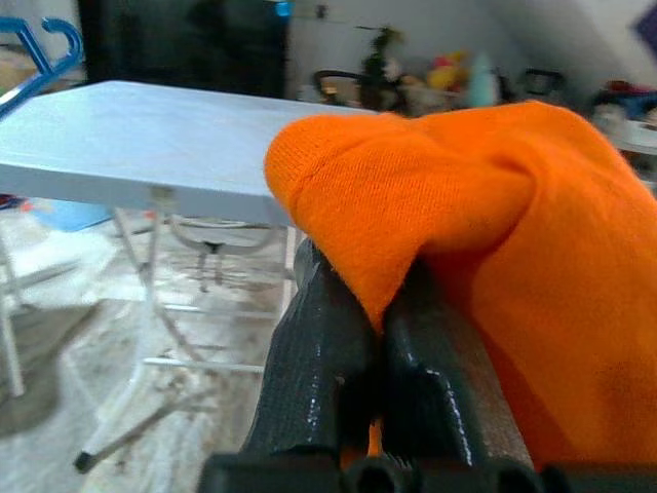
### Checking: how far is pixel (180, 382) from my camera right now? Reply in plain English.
Looks like 43.5 inches.

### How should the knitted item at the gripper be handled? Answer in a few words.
Grip gently and avoid snagging it.

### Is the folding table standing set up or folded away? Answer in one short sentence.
The folding table is standing set up with its legs open.

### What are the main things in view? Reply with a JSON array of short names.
["orange cloth", "black gripper fingers", "folding table", "blue hanger", "dark screen-like panel", "plant"]

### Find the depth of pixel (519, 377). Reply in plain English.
It's about 3.2 inches away.

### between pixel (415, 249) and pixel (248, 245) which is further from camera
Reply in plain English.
Pixel (248, 245) is the farther one.

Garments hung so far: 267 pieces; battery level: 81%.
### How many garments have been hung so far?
267 pieces

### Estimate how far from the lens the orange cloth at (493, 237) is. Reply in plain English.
Roughly 2.9 inches.

